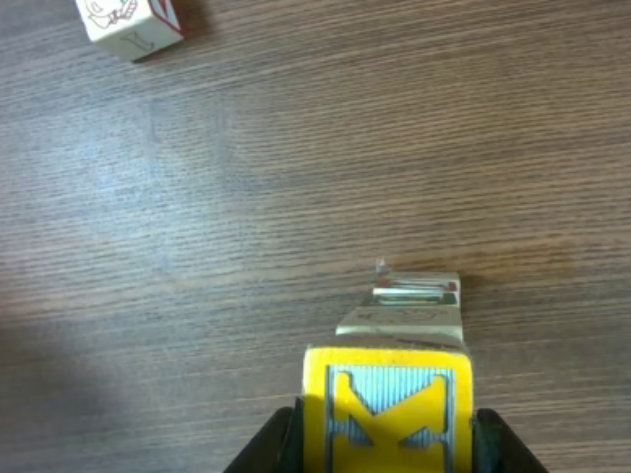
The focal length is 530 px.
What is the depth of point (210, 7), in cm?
24.9
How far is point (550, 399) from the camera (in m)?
0.24
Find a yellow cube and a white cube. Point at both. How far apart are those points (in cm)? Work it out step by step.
Yellow cube: pixel (388, 397), depth ~ 8.8 cm
White cube: pixel (125, 7), depth ~ 22.3 cm
Difference in the image plane ~ 16.9 cm
Depth difference = 22.3 - 8.8 = 13.5 cm
Total distance = sqrt(difference in the image plane**2 + depth difference**2) = sqrt(16.9**2 + 13.5**2) = 21.6 cm
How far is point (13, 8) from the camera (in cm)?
25.8
